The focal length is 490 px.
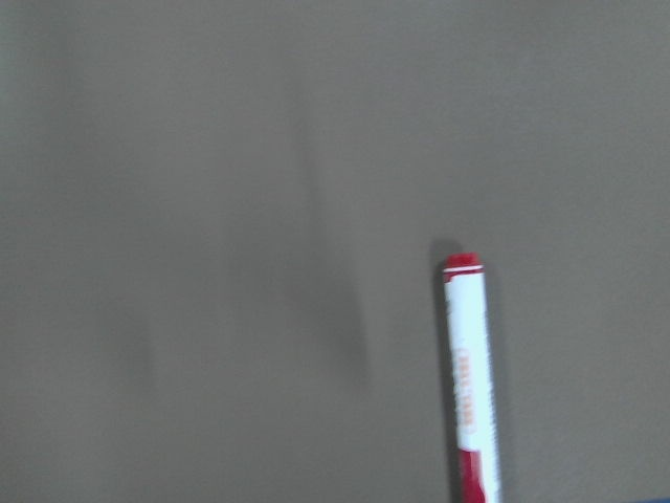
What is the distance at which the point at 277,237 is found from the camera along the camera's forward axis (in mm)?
206

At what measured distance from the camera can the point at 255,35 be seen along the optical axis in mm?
208

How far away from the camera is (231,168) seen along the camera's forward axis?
0.206 meters

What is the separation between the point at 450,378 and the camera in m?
0.207

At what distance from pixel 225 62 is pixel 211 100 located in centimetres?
1.7

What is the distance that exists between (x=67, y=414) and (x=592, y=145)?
0.823 ft

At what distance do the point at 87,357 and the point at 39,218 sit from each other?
6.2 cm

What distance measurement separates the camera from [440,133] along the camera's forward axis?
209mm

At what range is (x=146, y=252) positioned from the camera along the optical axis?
0.205m

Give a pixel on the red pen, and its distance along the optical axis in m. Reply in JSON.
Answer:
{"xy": [469, 366], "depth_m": 0.196}

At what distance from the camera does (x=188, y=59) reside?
0.678 ft

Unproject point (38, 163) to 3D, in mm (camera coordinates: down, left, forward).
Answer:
(-38, 125, 204)

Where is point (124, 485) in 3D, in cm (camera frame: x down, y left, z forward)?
(9.7, 8.8, 20.2)

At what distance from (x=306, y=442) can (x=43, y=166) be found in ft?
0.528

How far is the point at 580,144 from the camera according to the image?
0.689 feet
